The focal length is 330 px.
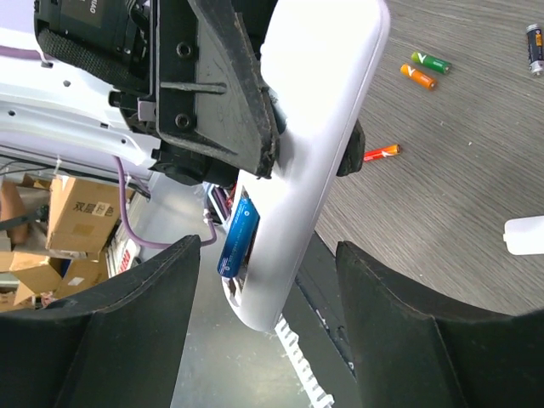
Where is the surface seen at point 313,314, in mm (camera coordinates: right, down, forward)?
(45, 126, 378)

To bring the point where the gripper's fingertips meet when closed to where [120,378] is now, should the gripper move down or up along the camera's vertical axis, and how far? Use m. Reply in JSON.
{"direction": "down", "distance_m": 0.021}

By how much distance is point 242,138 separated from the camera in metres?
0.102

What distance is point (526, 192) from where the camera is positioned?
0.828 ft

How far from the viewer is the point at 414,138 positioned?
12.92 inches

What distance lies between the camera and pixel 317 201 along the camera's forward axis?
4.25 inches

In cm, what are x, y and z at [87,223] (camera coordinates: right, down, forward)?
(-49.1, 5.4, 87.6)

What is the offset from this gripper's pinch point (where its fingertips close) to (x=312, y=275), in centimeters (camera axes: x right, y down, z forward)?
(4.9, 6.6, 24.1)

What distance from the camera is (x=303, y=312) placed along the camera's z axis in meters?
0.388

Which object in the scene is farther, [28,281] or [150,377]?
[28,281]

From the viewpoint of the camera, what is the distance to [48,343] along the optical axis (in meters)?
0.051

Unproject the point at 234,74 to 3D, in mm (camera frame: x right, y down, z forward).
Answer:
(-12, -40, 102)

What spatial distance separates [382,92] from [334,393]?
1.066 ft

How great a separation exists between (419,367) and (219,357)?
477 mm

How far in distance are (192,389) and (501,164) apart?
1.700ft

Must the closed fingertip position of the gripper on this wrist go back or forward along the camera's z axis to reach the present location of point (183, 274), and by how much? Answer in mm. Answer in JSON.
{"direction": "back", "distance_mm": 28}

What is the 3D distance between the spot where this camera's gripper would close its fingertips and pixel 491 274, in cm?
21.0

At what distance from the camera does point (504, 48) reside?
281 millimetres

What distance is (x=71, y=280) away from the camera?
2.747 meters

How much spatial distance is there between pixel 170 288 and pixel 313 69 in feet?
0.258

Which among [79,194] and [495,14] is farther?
[79,194]

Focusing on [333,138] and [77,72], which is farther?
[77,72]

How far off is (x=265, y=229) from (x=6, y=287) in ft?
14.829

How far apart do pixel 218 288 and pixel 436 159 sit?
0.366 meters

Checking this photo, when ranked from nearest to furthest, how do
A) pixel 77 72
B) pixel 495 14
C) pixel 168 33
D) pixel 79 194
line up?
pixel 168 33, pixel 77 72, pixel 495 14, pixel 79 194

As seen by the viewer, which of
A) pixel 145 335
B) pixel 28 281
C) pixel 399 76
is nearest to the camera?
pixel 145 335

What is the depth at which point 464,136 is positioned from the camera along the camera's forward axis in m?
0.293
